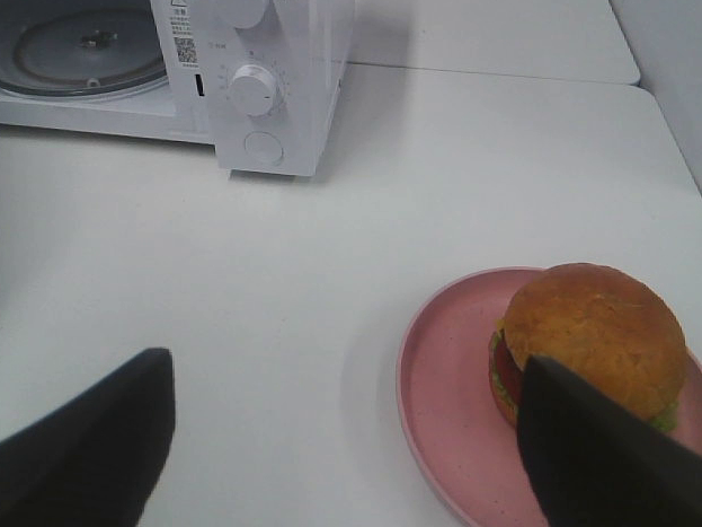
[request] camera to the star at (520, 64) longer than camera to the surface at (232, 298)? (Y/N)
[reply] not in this picture
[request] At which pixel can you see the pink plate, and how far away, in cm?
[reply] (443, 406), 37.6 centimeters
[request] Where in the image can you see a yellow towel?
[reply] not in view
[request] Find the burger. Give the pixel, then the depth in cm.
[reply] (595, 334), 31.4 centimeters
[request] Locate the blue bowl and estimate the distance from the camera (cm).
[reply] can't see any blue bowl
